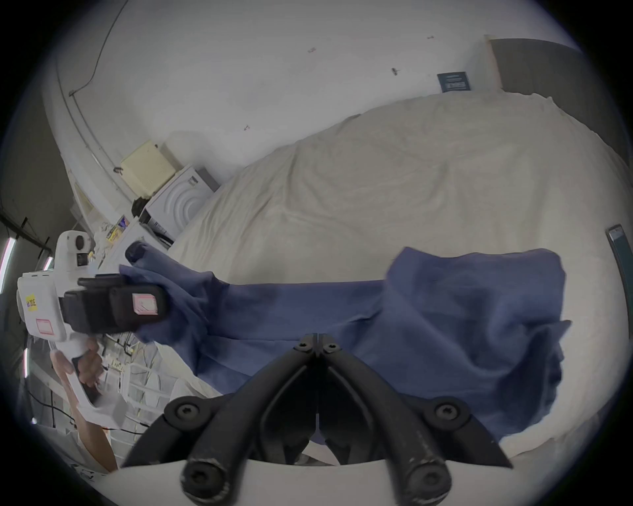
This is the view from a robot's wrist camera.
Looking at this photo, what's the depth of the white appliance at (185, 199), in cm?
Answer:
Estimated at 118.6 cm.
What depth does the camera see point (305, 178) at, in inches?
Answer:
Maybe 18.2 in.
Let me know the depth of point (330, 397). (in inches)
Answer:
Roughly 2.9 in.
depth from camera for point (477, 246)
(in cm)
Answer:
Depth: 15.3 cm.
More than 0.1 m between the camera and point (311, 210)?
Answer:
yes
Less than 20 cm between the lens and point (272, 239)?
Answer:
no
